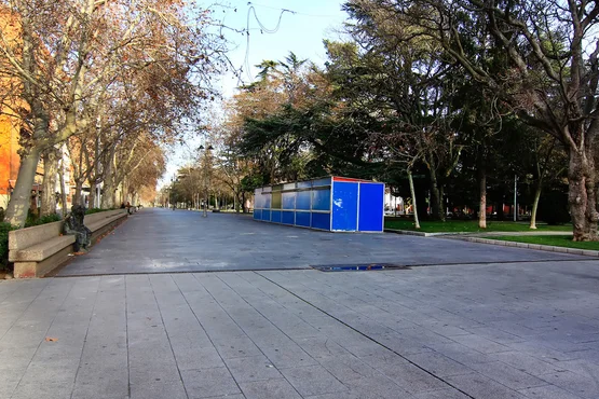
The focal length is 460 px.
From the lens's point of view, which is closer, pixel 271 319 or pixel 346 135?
pixel 271 319

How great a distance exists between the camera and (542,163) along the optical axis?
30.8 m

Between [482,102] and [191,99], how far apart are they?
1587 centimetres

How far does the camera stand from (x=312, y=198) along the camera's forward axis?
2559 centimetres

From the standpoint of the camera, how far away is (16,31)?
558 inches

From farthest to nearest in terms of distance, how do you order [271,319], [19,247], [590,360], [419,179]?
[419,179]
[19,247]
[271,319]
[590,360]

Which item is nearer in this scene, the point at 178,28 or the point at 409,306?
the point at 409,306

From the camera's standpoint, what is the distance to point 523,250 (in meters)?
15.3

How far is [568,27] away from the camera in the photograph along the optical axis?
1867 cm

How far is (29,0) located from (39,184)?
151ft

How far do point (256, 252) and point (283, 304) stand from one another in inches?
258

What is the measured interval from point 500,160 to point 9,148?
48870 mm

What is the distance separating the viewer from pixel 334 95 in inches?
1164

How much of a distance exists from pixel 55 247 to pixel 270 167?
1420 inches

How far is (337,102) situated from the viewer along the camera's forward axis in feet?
98.7

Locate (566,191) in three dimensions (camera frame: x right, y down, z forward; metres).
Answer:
(20.87, -0.63, 36.46)

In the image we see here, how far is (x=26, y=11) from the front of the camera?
11078mm

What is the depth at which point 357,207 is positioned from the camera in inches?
917

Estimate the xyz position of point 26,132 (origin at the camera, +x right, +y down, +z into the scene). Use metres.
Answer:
(-10.56, -2.61, 17.85)

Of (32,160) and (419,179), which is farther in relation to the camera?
(419,179)

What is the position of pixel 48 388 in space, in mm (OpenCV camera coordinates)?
(-2048, 1542, 3737)

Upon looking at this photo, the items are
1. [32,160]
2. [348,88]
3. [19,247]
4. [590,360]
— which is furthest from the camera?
[348,88]

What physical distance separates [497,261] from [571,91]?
331 inches
